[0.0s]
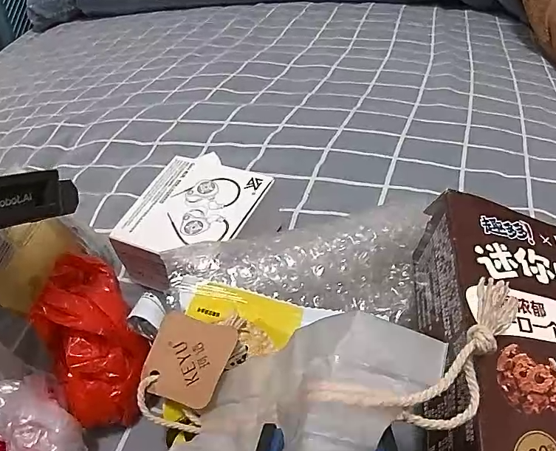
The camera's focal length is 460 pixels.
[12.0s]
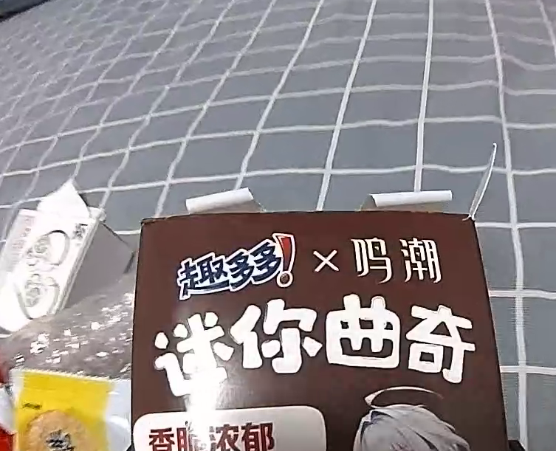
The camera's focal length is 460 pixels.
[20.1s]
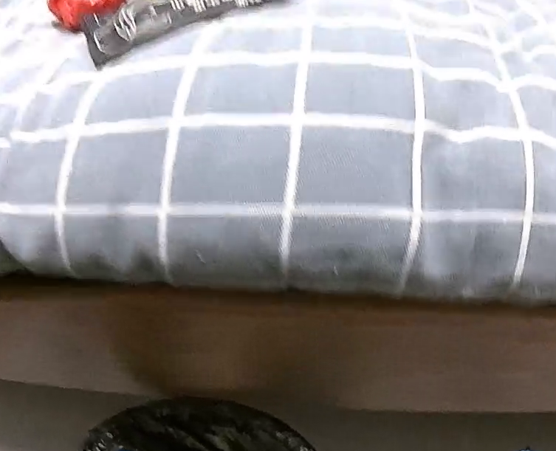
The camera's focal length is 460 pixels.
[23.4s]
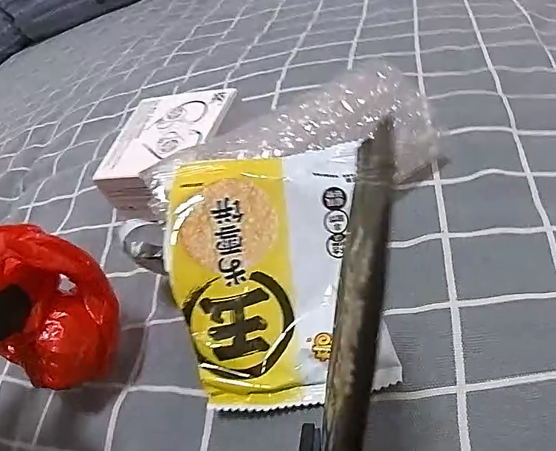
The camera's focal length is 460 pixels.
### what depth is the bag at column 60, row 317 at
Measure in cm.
17.0

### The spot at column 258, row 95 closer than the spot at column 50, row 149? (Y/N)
Y

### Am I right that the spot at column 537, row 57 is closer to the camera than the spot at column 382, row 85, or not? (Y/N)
N

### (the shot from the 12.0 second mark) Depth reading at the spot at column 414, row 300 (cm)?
10.6

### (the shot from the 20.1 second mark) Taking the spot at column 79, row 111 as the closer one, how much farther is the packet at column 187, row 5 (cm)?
4.2

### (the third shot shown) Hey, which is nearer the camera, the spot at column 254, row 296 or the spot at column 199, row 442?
spot at column 254, row 296

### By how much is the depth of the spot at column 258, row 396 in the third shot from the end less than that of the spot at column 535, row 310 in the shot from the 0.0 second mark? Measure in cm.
4.8

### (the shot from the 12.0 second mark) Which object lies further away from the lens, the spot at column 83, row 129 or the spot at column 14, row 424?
spot at column 83, row 129

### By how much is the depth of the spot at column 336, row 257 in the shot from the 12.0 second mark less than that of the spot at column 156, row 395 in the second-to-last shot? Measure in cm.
27.1

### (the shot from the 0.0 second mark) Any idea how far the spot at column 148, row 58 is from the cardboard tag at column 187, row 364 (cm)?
53.6

